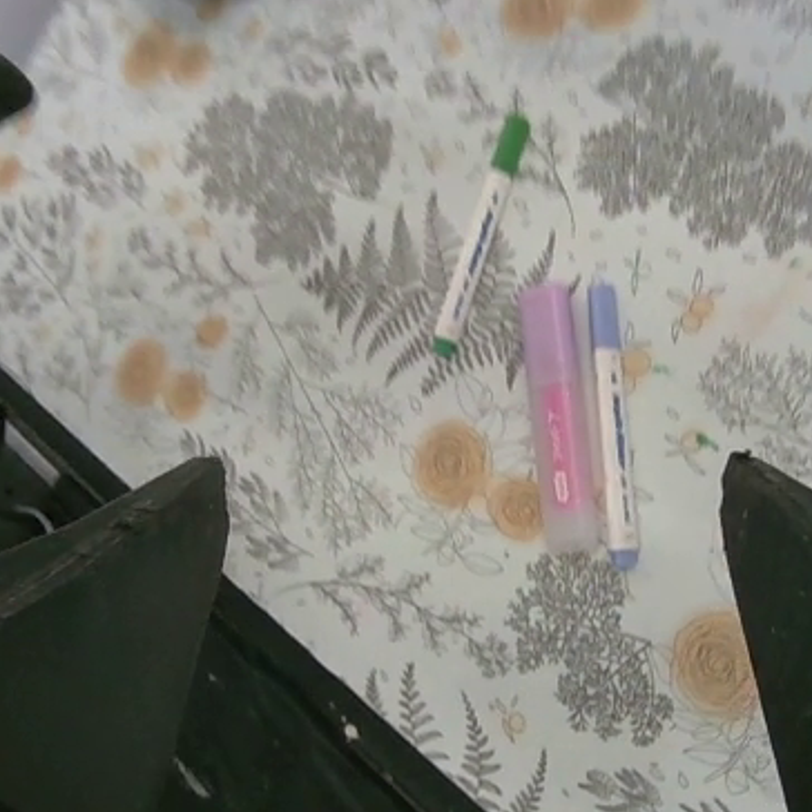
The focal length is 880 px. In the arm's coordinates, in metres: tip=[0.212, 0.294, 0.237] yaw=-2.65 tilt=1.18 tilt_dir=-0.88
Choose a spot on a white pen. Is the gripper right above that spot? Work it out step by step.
White pen: pixel (514, 139)
Going straight down, the gripper lands at: (734, 546)
Gap right in the picture ≈ -0.090 m
Gap up in the picture ≈ 0.197 m
Picture right, in the arm's axes = (cos(yaw), sin(yaw)) = (cos(-2.65), sin(-2.65)) = (-0.882, -0.472)
Picture up, in the arm's axes = (-sin(yaw), cos(yaw)) = (0.472, -0.882)
Move = gap right × picture right + gap up × picture up = -0.090 × (-0.882, -0.472) + 0.197 × (0.472, -0.882) = (0.172, -0.131) m
New position = tip + move = (0.212, 0.294) + (0.172, -0.131) = (0.384, 0.163) m
Distance to move = √(0.172² + (-0.131)²) = 0.216 m
Lined up (within 0.02 m)? 0.216 ≥ 0.02, so no
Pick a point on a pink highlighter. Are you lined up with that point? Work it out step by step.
Pink highlighter: pixel (549, 333)
Going straight down, the gripper lands at: (734, 546)
Gap right in the picture ≈ -0.069 m
Gap up in the picture ≈ 0.093 m
Picture right, in the arm's axes = (cos(yaw), sin(yaw)) = (cos(-2.65), sin(-2.65)) = (-0.882, -0.472)
Picture up, in the arm's axes = (-sin(yaw), cos(yaw)) = (0.472, -0.882)
Move = gap right × picture right + gap up × picture up = -0.069 × (-0.882, -0.472) + 0.093 × (0.472, -0.882) = (0.105, -0.049) m
New position = tip + move = (0.212, 0.294) + (0.105, -0.049) = (0.317, 0.245) m
Distance to move = √(0.105² + (-0.049)²) = 0.116 m
Lined up (within 0.02 m)? 0.116 ≥ 0.02, so no
